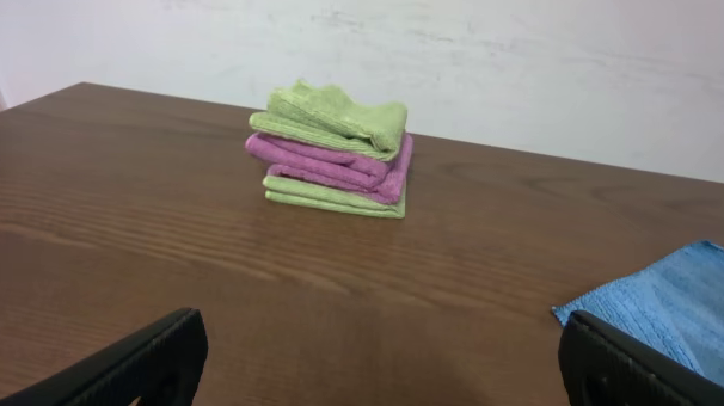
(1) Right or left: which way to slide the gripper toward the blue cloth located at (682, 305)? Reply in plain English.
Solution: To center on the blue cloth located at (682, 305), the arm must translate right.
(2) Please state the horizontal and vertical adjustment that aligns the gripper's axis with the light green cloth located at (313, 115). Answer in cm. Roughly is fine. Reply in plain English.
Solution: To line the gripper up with the light green cloth located at (313, 115) in its own frame, it should move 7 cm left and 3 cm down.
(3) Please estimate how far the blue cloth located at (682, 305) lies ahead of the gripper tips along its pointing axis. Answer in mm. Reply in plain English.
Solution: Counting only the direction the gripper points, the blue cloth located at (682, 305) is ahead of the jaw tips by 205 mm.
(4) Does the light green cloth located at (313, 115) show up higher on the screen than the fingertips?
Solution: Yes.
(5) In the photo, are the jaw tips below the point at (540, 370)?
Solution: No.
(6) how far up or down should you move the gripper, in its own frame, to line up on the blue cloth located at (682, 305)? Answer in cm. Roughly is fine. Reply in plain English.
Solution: For the arm to point straight at the blue cloth located at (682, 305), its up/down shift in the end effector's frame is 18 cm down.
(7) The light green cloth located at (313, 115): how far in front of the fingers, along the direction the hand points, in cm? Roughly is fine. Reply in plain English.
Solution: Along the gripper's pointing direction, the light green cloth located at (313, 115) lies ahead of the fingertips by 31 cm.
